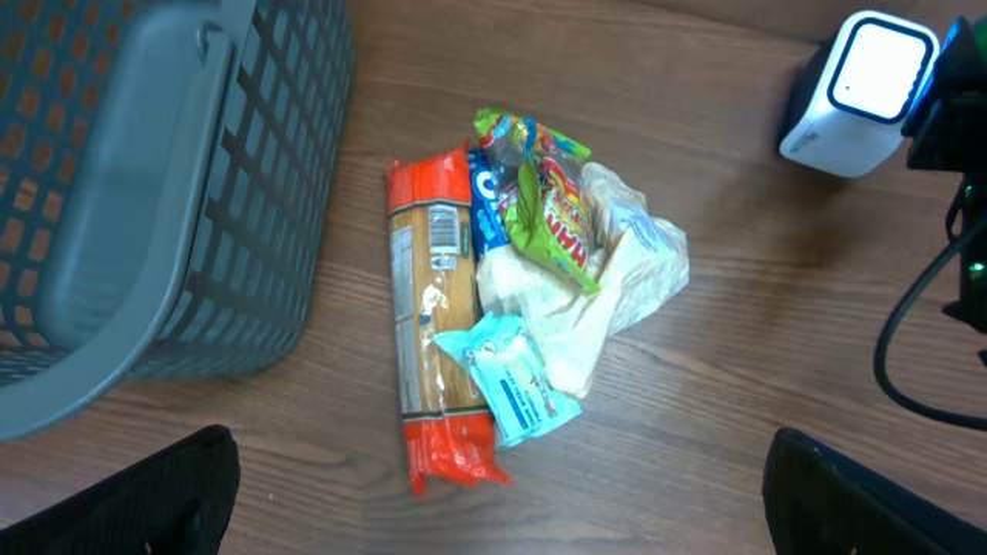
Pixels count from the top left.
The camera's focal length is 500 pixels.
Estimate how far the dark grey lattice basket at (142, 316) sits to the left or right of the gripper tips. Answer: 14.7 centimeters left, roughly.
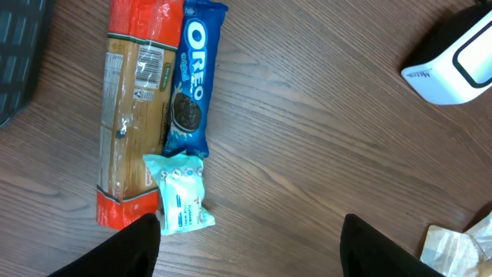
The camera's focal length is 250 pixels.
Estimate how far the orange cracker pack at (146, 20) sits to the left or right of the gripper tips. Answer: 10.4 centimeters left, roughly.
